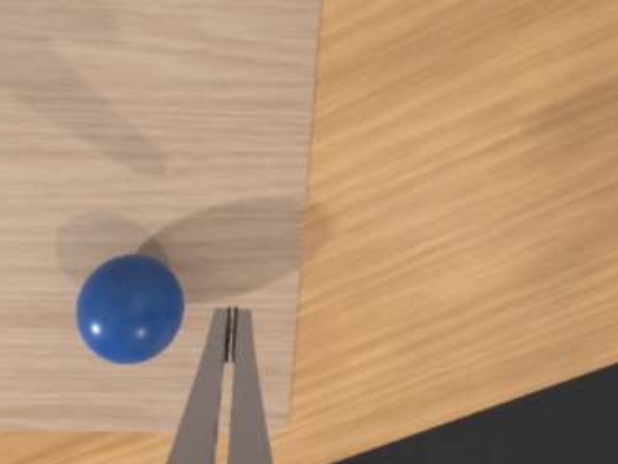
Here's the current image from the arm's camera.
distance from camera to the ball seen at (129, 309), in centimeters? The ball seen at (129, 309) is at a depth of 18.6cm.
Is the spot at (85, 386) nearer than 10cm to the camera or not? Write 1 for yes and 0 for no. 0
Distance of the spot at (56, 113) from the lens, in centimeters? Seen from the camera, the spot at (56, 113) lies at a depth of 18.7cm.
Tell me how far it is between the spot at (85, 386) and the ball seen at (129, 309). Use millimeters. The actual distance between the spot at (85, 386) and the ball seen at (129, 309) is close to 98mm.
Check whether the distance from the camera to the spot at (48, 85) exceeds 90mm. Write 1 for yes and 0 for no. 1
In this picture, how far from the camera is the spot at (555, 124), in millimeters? The distance from the camera to the spot at (555, 124) is 222mm.
